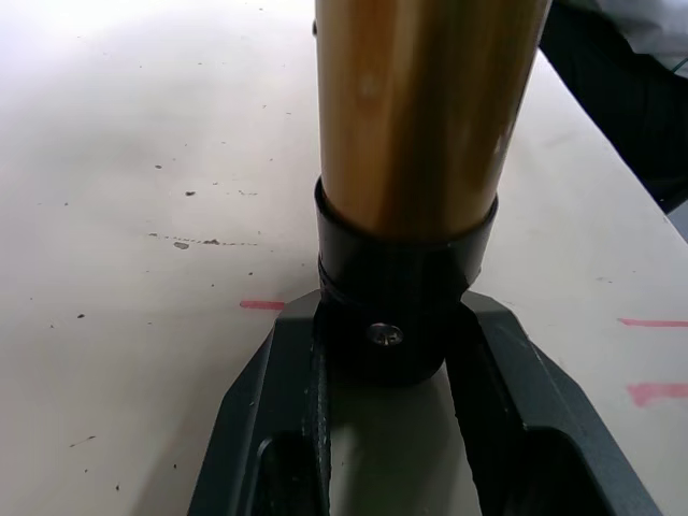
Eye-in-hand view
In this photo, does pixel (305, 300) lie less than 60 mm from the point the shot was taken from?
nope
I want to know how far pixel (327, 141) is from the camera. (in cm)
around 6.1 cm
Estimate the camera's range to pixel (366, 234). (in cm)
around 6.3 cm
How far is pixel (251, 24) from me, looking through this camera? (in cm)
around 25.3 cm
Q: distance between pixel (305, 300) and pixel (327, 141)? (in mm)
around 35 mm
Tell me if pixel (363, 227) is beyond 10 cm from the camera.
nope
